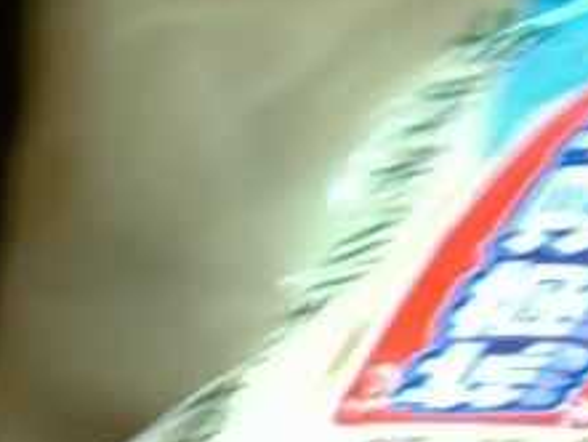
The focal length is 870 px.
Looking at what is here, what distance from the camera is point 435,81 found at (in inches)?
5.65

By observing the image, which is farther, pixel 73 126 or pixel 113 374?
pixel 113 374

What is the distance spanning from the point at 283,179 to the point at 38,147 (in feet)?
0.143

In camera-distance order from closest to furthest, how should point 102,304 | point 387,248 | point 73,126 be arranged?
point 73,126 < point 102,304 < point 387,248

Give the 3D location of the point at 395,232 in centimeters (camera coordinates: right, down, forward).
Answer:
(1.8, 0.2, 16.2)

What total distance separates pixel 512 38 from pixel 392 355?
7.2cm

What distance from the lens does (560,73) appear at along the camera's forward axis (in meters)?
0.163

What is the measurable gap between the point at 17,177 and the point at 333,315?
0.078 m

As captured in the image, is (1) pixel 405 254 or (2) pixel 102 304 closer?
(2) pixel 102 304

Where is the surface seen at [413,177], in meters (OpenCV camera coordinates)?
(0.021, -0.008, 0.155)

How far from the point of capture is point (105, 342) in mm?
132

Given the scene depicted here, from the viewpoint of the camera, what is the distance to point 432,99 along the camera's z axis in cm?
14.6

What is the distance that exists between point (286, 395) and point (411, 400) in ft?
0.136

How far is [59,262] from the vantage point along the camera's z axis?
4.58 inches

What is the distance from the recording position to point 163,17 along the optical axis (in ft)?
0.342

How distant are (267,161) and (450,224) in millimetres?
53

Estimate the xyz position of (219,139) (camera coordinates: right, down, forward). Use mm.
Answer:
(-11, -11, 122)

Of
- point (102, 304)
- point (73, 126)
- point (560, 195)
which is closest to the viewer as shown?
point (73, 126)

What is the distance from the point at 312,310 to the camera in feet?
0.529

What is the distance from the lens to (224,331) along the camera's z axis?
0.490 feet

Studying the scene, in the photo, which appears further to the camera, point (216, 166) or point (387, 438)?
point (387, 438)

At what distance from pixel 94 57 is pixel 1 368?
0.049 meters

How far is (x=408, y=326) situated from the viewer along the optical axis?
18.4cm
